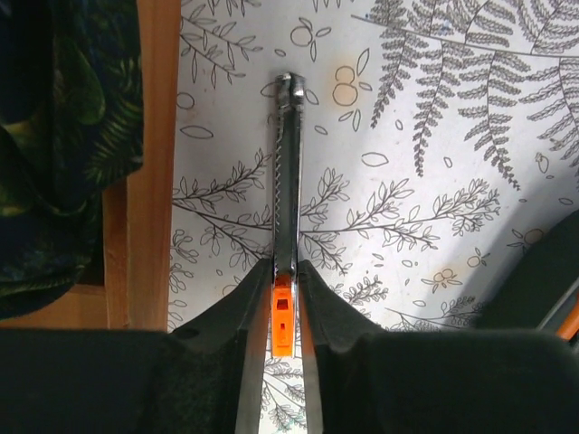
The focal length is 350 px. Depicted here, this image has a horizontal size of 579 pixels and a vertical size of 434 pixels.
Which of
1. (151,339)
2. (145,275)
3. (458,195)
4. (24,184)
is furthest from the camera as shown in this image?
(458,195)

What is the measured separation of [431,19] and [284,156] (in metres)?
0.067

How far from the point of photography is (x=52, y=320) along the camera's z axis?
0.149 meters

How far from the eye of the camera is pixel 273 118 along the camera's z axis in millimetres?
126

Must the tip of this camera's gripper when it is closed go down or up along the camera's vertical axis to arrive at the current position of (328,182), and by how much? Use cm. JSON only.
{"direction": "up", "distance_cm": 3.4}

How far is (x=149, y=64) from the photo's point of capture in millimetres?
86

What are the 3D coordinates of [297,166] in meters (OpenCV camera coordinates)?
(0.002, -0.020, 0.131)

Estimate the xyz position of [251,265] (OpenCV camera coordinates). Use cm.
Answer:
(-1.7, 1.9, 14.9)

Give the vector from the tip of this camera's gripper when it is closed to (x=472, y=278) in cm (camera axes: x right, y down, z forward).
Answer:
(8.7, 0.7, 1.0)

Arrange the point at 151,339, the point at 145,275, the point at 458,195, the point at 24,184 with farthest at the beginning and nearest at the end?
the point at 458,195 > the point at 145,275 > the point at 24,184 > the point at 151,339

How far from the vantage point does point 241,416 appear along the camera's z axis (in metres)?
0.068

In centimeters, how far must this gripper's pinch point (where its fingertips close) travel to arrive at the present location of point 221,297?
3.1

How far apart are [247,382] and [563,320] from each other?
13.8 centimetres

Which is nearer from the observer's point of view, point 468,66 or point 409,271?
point 468,66

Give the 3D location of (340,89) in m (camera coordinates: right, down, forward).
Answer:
(0.018, -0.046, 0.123)

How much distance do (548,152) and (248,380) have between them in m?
0.142

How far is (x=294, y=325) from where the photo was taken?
0.157 metres

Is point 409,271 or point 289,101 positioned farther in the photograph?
point 409,271

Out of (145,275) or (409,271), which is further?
(409,271)

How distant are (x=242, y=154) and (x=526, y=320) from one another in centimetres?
12.7

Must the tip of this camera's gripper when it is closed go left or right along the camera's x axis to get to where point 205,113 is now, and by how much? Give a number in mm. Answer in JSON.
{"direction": "left", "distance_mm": 26}

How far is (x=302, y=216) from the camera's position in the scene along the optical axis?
0.465 feet

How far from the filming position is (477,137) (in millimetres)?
133

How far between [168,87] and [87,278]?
6.1 centimetres

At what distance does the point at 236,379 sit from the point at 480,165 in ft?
0.413

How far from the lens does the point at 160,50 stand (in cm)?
9.3

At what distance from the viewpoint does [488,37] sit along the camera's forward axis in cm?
11.9
